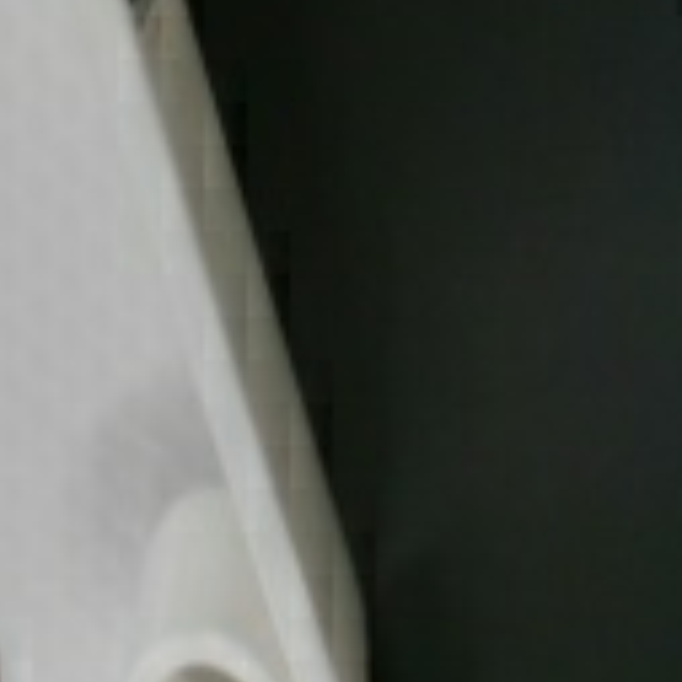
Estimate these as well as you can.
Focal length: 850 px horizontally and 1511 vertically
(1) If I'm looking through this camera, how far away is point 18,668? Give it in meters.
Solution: 0.179 m
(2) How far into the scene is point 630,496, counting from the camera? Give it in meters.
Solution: 0.174 m
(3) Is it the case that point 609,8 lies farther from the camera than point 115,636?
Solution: nope
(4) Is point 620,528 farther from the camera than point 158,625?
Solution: yep
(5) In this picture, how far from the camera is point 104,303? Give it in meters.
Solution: 0.158 m
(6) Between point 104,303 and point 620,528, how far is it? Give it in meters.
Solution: 0.105 m
